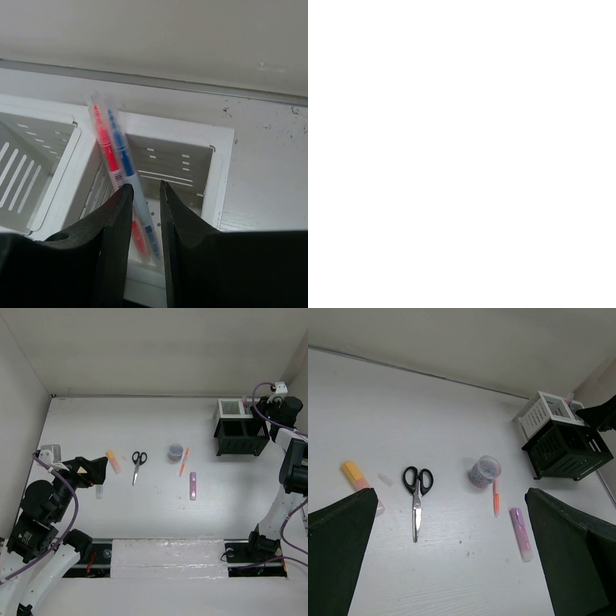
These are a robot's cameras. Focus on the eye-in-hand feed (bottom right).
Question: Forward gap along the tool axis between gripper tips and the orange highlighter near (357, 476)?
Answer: ~19.1 cm

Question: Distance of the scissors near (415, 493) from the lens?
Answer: ~50.1 cm

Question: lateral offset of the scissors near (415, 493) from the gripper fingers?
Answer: 8.3 cm left

